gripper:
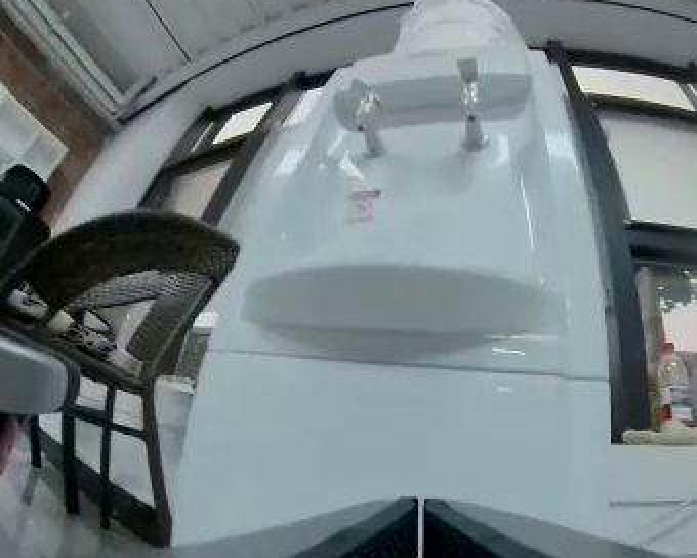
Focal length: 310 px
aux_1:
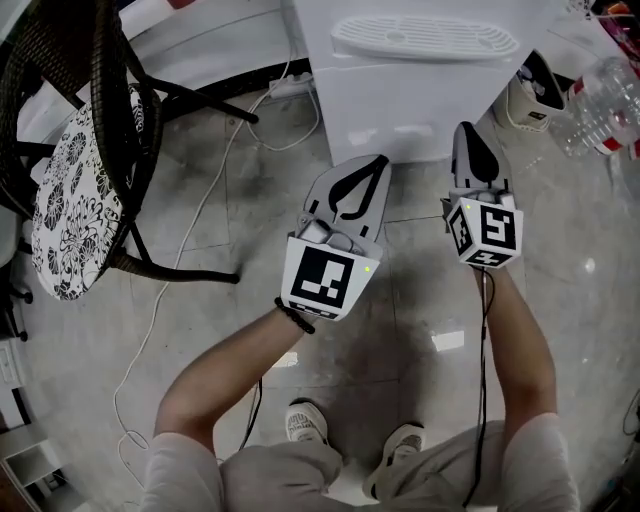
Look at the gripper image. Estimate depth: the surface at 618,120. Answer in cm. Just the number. 104
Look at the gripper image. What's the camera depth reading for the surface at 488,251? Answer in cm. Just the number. 23
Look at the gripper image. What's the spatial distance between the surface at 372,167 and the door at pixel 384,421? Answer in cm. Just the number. 27
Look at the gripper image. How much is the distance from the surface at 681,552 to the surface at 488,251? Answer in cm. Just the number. 55
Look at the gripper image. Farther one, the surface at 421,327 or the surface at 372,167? surface at 372,167
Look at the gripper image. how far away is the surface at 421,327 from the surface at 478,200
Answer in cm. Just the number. 15
